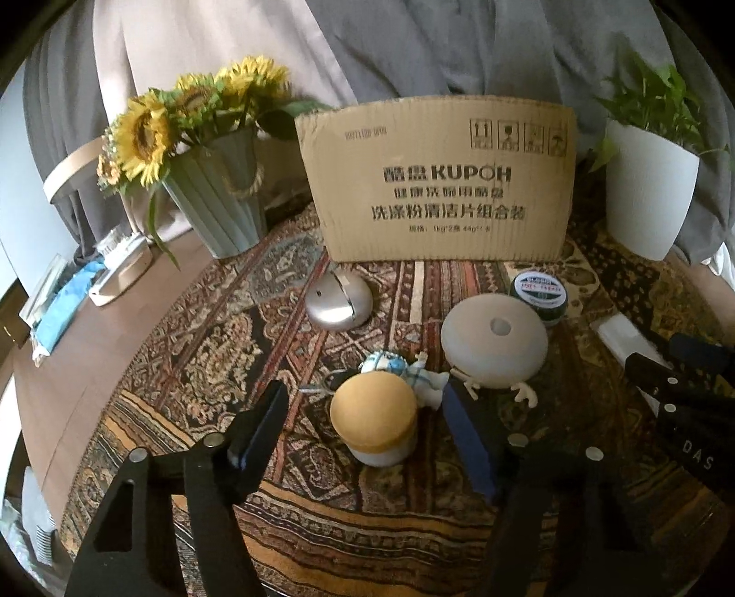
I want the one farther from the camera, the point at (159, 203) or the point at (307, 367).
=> point at (159, 203)
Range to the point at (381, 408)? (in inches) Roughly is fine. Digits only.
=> 5
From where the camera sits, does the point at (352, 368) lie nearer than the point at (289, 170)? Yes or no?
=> Yes.
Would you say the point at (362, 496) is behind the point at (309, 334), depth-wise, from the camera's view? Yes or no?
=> No.
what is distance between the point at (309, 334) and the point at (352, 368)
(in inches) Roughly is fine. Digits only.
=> 2
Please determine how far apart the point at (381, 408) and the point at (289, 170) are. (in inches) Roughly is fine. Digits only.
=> 17
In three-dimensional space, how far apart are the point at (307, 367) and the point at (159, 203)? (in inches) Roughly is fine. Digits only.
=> 24
